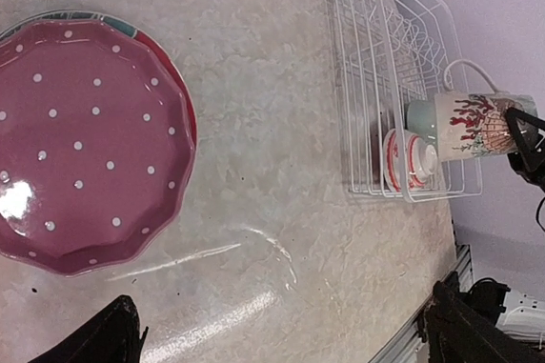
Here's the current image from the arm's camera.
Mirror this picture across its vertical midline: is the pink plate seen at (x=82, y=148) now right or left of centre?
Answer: Right.
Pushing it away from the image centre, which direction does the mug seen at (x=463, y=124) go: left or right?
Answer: Right.
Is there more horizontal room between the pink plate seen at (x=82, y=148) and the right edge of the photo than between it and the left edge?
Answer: Yes.
